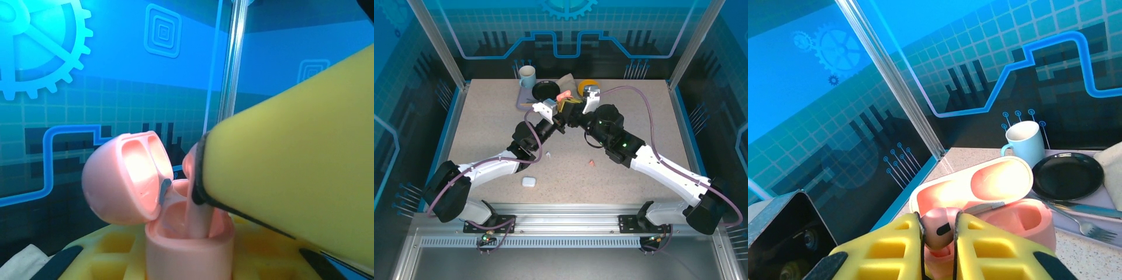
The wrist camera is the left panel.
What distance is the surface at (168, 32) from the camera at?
The surface at (168, 32) lies at roughly 60 centimetres from the camera.
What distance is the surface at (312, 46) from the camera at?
The surface at (312, 46) lies at roughly 60 centimetres from the camera.
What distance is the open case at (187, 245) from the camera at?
The open case at (187, 245) lies at roughly 5 centimetres from the camera.
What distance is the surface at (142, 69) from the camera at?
The surface at (142, 69) lies at roughly 57 centimetres from the camera.
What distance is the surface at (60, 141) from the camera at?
The surface at (60, 141) lies at roughly 48 centimetres from the camera.
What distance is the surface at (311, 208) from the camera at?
The surface at (311, 208) lies at roughly 3 centimetres from the camera.
